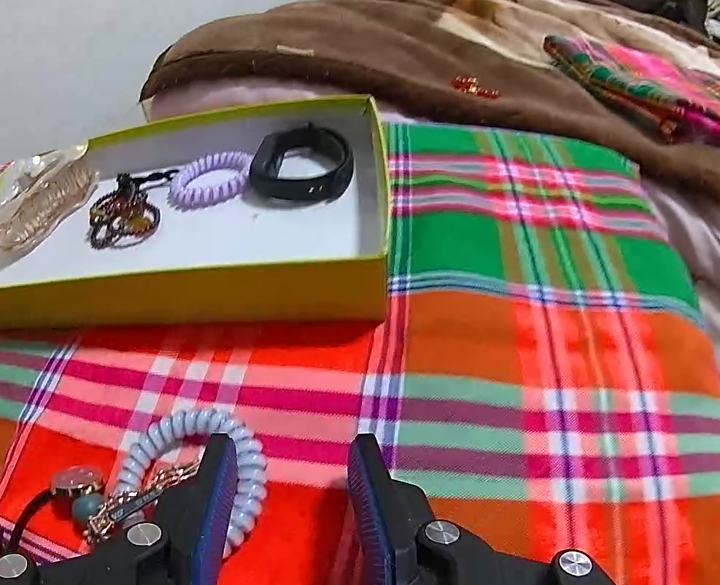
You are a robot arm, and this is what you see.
Which one is more in the foreground, point [163, 421] or point [572, 23]? Point [163, 421], by the look of it.
Find the distance between point [341, 463] and the camera. Point [341, 463] sits about 13.4 centimeters away.
What distance separates point [572, 23] from point [163, 421]? I get 96.7 centimeters.
Work out how far point [262, 146] is from the camera's viewpoint. The depth is 24.4 centimeters.
How much distance separates the camera from point [493, 484]? The camera is 12.5 centimeters from point [493, 484].
What's the camera's distance to point [296, 184]? The camera is 22.2 centimeters from point [296, 184].
How far is point [440, 182] from where the picture was taken? Looks like 24.1 centimeters.
Measure the straight-line distance from point [296, 184] to point [493, 484]. 16.6 centimeters
